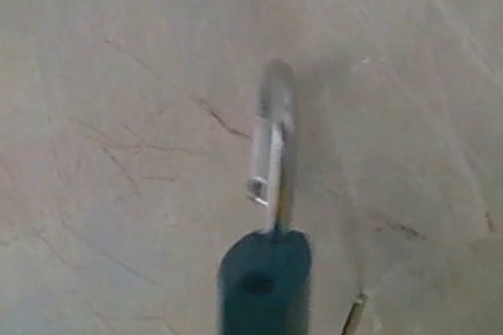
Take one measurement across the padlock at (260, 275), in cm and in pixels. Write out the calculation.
Real size ≈ 1.2 cm
Endpoints: (218, 274), (310, 278)
Size in the image = √((310 − 218)² + (278 − 274)²) = 92 px
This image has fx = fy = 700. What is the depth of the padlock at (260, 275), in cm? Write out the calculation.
Distance = focal length × real size ÷ size in the image = 700 × 1.2 ÷ 92 = 9.1 cm
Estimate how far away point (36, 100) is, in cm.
17.0
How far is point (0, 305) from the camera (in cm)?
20.8
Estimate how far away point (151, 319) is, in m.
0.16
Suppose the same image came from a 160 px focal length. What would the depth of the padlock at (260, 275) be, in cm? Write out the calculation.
Distance = focal length × real size ÷ size in the image = 160 × 1.2 ÷ 92 = 2.1 cm
